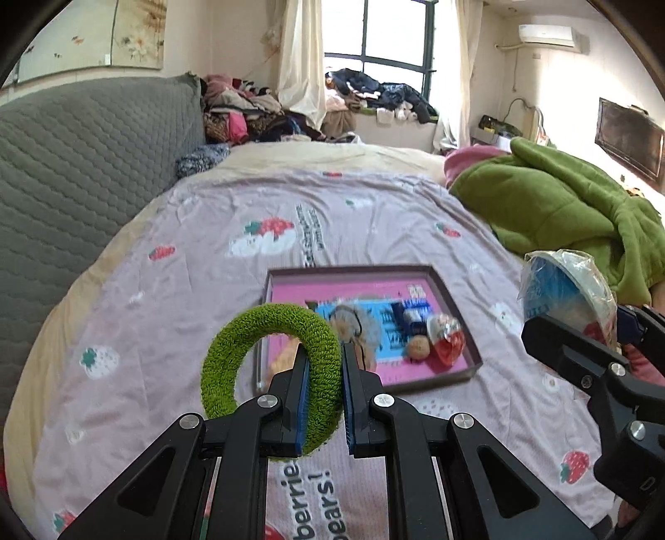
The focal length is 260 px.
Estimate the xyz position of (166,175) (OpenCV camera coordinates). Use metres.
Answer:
(-0.728, -0.494, 0.911)

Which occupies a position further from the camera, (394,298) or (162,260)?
(162,260)

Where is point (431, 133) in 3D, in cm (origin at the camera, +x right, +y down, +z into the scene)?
(118.3, -174.7, 241.1)

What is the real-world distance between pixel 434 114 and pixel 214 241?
9.865ft

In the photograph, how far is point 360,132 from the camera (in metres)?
2.378

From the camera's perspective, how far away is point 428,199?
0.742 metres

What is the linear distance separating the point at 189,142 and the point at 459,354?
1.514 m

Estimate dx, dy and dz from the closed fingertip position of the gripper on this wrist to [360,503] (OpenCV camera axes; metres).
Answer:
(0.032, 0.187, 0.060)

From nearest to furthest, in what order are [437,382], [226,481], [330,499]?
[226,481], [330,499], [437,382]

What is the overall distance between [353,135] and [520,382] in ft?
7.743

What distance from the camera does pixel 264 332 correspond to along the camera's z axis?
12.3 centimetres

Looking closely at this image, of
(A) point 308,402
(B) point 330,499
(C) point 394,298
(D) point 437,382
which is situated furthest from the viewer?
(C) point 394,298

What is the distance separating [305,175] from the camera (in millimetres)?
833

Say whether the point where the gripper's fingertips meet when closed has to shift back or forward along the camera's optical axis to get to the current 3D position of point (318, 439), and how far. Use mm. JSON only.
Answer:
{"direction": "back", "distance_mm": 40}

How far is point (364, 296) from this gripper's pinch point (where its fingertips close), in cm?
30.5

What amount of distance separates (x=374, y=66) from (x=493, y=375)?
11.526 feet

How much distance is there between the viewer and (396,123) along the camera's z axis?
7.666ft

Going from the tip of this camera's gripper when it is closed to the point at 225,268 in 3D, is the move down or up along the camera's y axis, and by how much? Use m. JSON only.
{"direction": "up", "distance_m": 0.067}

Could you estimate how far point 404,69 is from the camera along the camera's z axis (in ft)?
7.639

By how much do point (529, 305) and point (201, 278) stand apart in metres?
0.483

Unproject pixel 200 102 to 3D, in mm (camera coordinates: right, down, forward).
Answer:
(-859, -1230, 1246)

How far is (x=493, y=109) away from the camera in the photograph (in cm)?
209.9

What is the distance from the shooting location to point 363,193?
746 millimetres

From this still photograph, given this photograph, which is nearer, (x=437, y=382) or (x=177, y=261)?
(x=437, y=382)

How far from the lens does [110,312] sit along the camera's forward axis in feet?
1.148

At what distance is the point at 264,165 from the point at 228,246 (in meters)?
0.679

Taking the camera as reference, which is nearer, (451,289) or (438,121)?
(451,289)
